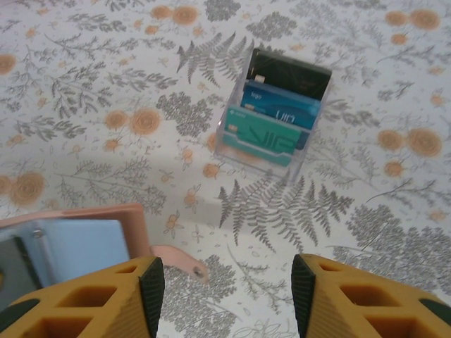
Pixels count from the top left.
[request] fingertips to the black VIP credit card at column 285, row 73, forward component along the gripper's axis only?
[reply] 0.258 metres.
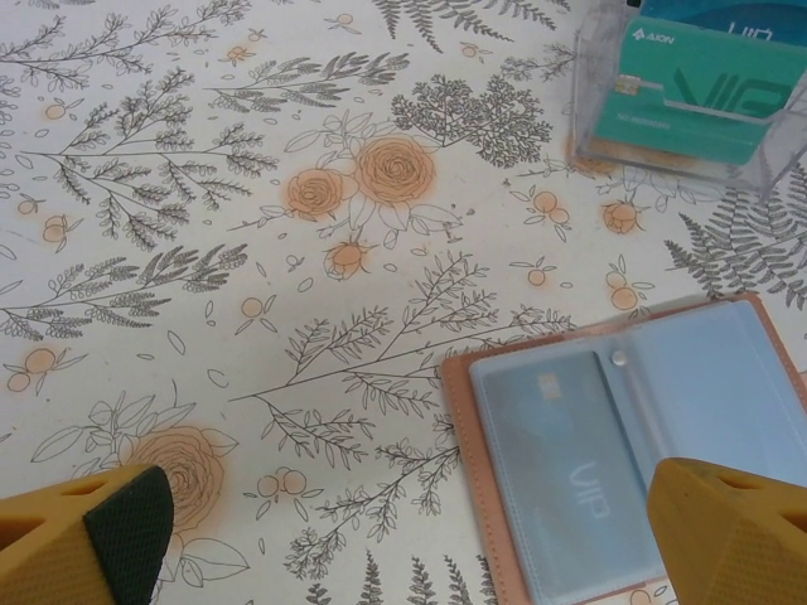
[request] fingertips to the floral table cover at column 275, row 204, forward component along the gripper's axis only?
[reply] 0.167 metres.
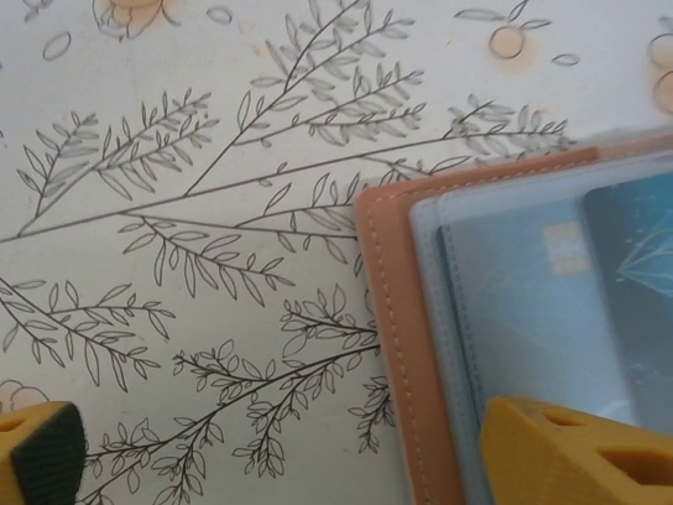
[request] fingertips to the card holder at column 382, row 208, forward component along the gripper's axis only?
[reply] 0.036 metres.
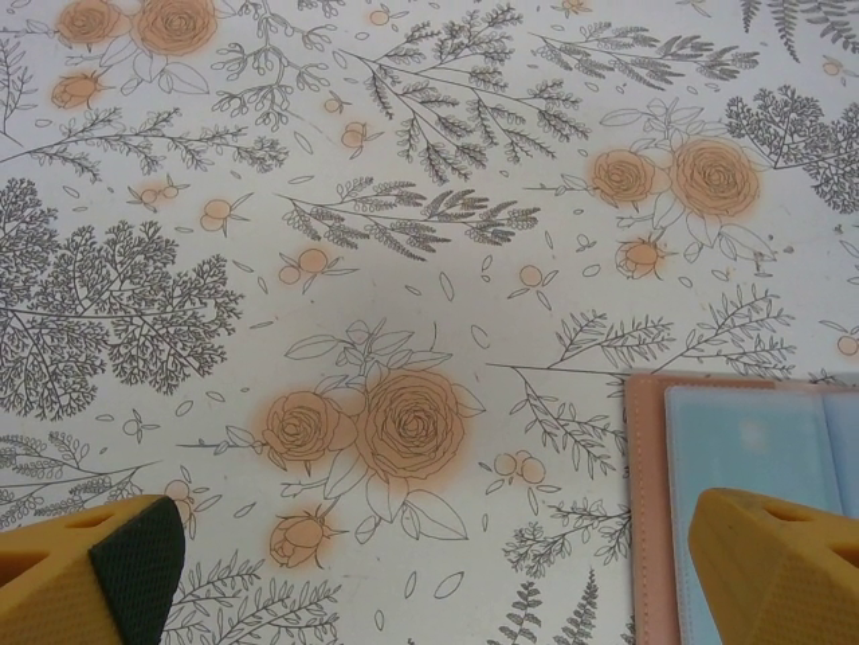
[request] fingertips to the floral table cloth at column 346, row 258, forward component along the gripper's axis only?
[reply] 0.139 metres.
